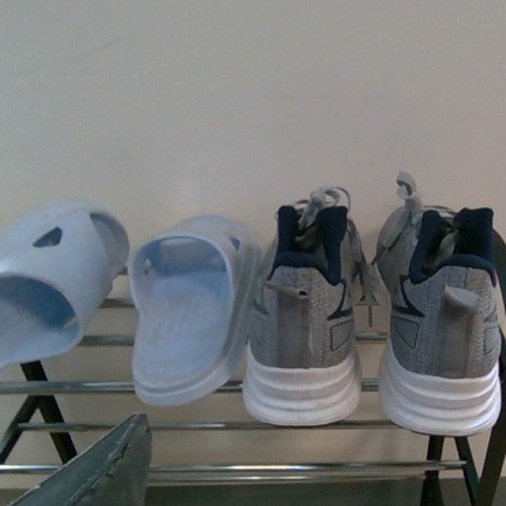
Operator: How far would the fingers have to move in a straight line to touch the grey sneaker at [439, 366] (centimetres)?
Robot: Measured at the fingertips, my distance to the grey sneaker at [439, 366] is 22.5cm.
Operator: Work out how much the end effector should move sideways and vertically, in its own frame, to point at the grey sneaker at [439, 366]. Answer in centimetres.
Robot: The in-plane displacement from the gripper axis to the grey sneaker at [439, 366] amounts to 5.4cm to the right and 11.7cm down.
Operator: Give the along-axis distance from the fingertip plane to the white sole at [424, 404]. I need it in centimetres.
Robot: For the fingertips to be even with the white sole at [424, 404], the arm must advance 18.0cm.
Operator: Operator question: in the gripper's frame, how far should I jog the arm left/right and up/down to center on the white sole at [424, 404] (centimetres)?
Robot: The sideways and vertical offset from the gripper's axis to the white sole at [424, 404] is 4.7cm to the right and 14.2cm down.
